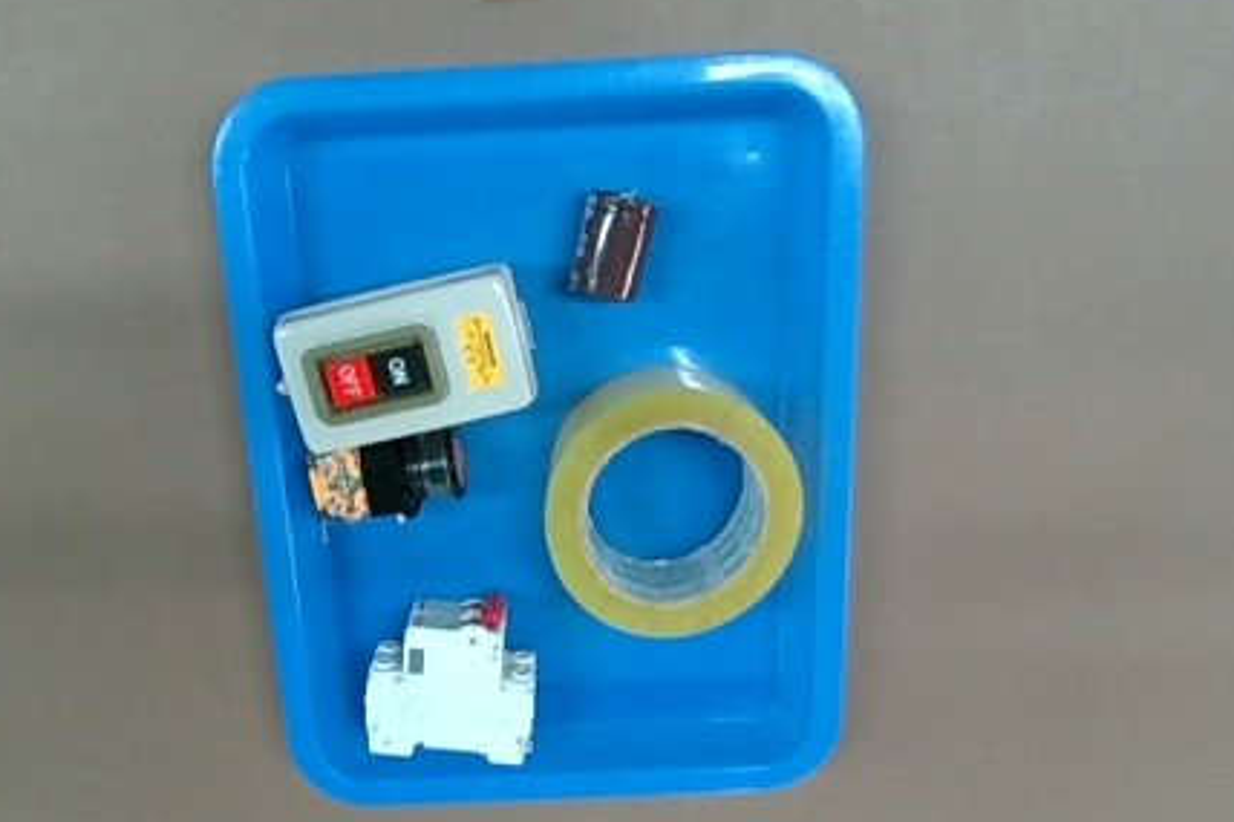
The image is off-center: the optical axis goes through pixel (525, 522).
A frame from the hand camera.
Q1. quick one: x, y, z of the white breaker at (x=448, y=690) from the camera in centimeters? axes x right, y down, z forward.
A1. (-3.5, 7.7, 51.4)

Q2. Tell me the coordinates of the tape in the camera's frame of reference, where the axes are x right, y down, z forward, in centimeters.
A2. (7.4, 3.2, 49.2)

